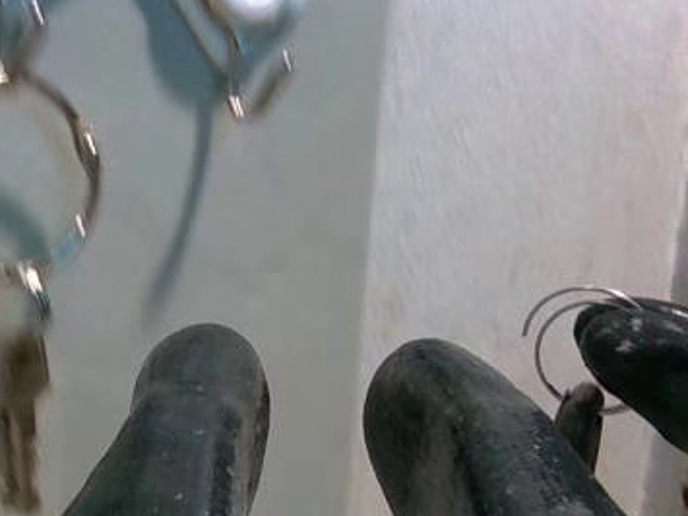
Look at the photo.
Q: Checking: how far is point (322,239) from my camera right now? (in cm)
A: 22.3 cm.
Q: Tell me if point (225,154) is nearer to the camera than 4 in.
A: No.
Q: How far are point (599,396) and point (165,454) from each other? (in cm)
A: 18.1 cm.
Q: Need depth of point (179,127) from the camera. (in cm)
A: 18.1 cm.
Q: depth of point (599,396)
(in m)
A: 0.224 m.
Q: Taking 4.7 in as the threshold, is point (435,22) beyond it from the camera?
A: Yes.
